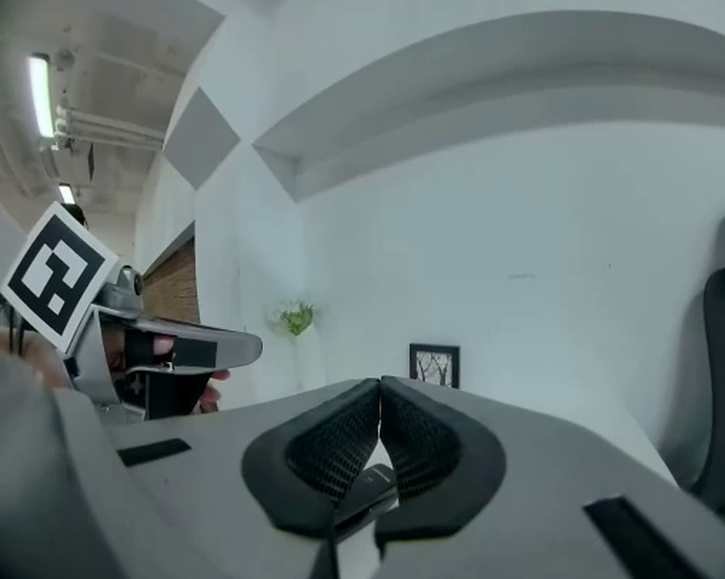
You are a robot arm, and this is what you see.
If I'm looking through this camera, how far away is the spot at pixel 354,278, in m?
0.538m
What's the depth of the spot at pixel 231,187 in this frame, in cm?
51.7cm
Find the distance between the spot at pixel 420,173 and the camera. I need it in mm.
420mm
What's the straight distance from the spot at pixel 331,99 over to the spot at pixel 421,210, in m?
0.326m
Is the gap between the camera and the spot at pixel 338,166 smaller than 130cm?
yes
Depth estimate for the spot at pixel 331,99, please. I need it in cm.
37.6cm
